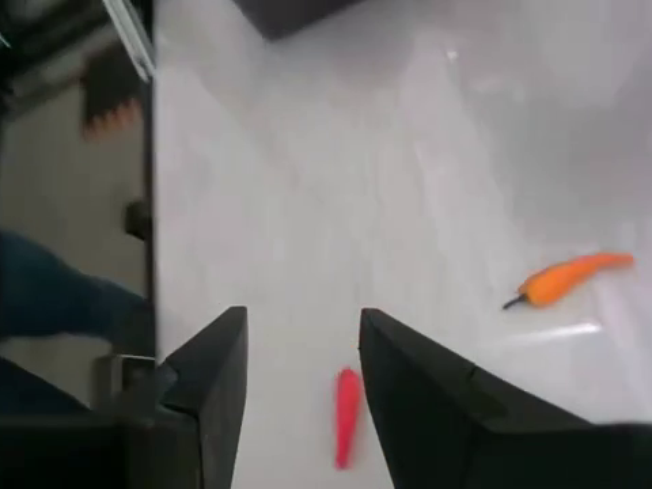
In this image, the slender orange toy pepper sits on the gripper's right.
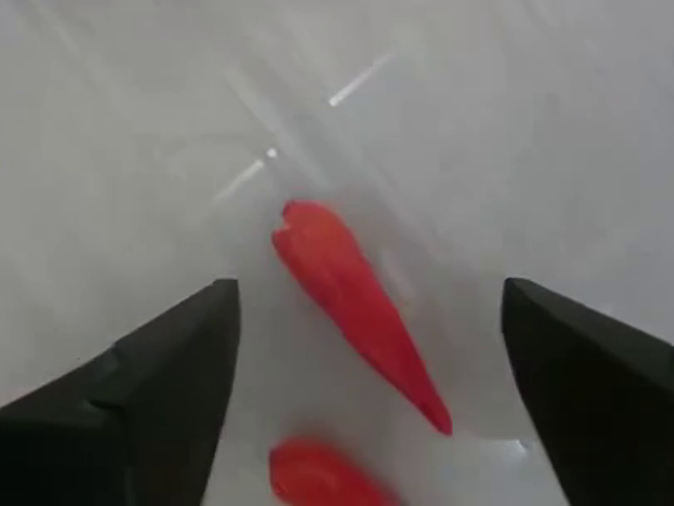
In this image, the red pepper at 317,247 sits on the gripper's left.
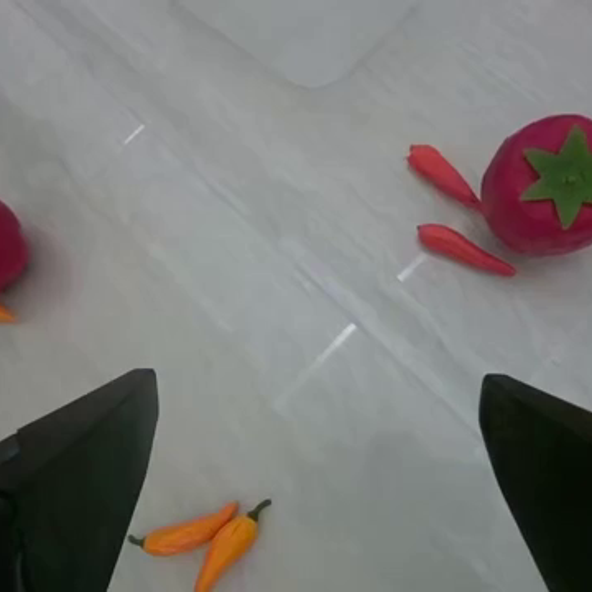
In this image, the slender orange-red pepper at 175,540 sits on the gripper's left.
